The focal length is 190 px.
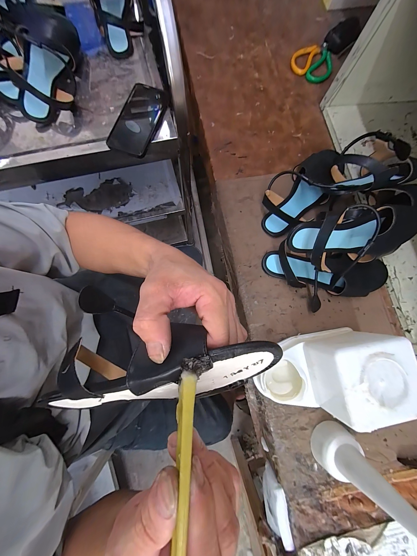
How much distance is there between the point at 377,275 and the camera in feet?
1.215

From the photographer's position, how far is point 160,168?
0.686m

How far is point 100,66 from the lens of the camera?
1.408 ft

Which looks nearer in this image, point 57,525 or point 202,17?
point 57,525

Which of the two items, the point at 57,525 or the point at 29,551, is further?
the point at 57,525

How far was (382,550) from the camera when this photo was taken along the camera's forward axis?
0.998 ft

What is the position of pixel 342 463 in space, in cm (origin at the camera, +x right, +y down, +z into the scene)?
(19.5, 26.8, 28.1)

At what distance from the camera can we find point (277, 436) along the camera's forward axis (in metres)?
0.332

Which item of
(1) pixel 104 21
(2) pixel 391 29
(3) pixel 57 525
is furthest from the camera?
(1) pixel 104 21

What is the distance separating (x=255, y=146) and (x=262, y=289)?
0.325m

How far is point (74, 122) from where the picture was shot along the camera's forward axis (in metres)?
0.405

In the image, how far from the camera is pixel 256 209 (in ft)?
1.355

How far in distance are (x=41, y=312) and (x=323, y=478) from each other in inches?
19.85

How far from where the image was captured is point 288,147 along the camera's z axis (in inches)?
17.45

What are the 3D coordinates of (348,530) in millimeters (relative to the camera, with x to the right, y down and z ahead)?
(223, 402, 309)

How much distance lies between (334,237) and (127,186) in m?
0.662

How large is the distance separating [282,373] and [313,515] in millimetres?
222

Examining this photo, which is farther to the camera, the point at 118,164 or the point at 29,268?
the point at 118,164

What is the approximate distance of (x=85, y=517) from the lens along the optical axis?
23.6cm

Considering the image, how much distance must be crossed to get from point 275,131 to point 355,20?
16.23 inches

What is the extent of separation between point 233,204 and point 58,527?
1.695 ft

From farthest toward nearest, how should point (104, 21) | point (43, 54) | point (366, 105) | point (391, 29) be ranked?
point (366, 105) → point (104, 21) → point (43, 54) → point (391, 29)

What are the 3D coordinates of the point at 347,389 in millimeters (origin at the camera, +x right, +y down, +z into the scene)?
(176, 142, 246)
